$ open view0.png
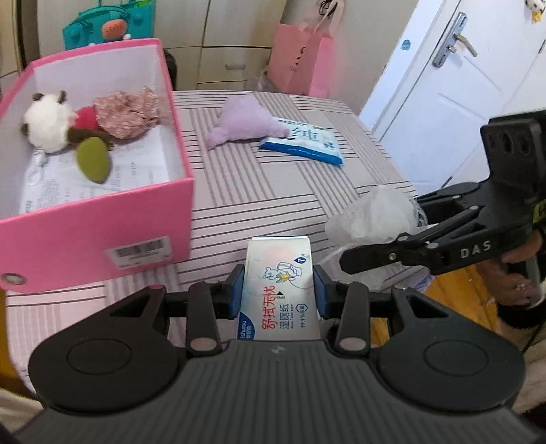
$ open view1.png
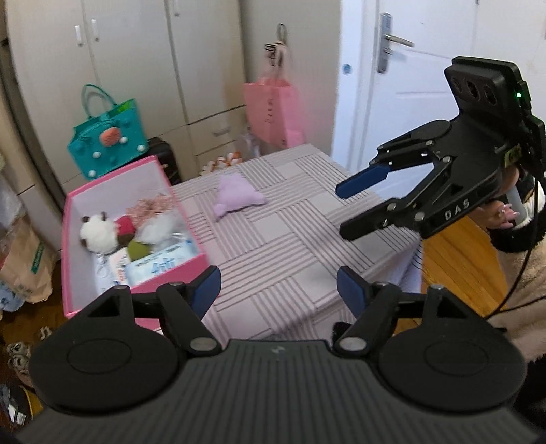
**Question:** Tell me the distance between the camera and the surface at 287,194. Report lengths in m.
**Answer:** approx. 0.534 m

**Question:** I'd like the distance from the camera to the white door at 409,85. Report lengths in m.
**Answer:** approx. 0.825 m

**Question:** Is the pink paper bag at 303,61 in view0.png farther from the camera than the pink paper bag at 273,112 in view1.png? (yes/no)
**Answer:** no

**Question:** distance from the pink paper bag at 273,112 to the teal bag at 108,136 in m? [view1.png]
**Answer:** approx. 0.645 m

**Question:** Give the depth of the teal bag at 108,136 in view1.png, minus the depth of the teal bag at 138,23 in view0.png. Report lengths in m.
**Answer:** 0.204 m

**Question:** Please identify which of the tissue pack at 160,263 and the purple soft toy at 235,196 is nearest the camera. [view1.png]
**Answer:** the tissue pack

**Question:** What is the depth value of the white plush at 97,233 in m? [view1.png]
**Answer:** approx. 0.373 m

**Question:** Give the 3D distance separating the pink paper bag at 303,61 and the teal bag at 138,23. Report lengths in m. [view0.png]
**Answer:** approx. 0.574 m

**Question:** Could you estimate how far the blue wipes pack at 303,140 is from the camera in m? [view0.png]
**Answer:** approx. 0.349 m

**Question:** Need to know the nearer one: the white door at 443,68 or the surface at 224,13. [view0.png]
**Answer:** the white door at 443,68

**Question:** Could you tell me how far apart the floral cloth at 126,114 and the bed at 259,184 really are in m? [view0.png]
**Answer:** approx. 0.193 m

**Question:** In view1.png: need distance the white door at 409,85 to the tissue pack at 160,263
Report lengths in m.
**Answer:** approx. 1.027 m

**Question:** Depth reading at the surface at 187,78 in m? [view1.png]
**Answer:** approx. 1.013 m

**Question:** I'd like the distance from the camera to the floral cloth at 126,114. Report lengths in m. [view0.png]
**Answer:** approx. 0.261 m

